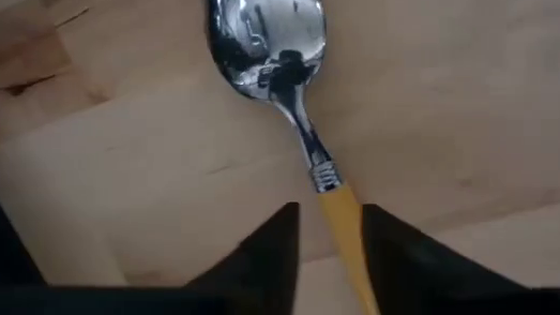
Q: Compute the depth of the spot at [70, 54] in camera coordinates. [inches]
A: Roughly 5.8 inches
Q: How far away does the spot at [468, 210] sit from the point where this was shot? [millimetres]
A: Roughly 140 millimetres
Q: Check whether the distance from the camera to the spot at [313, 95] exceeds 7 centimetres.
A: Yes
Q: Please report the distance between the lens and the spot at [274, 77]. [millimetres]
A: Roughly 123 millimetres
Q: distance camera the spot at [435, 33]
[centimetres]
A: Roughly 12.3 centimetres
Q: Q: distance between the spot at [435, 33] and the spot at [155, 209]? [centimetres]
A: Roughly 13.9 centimetres
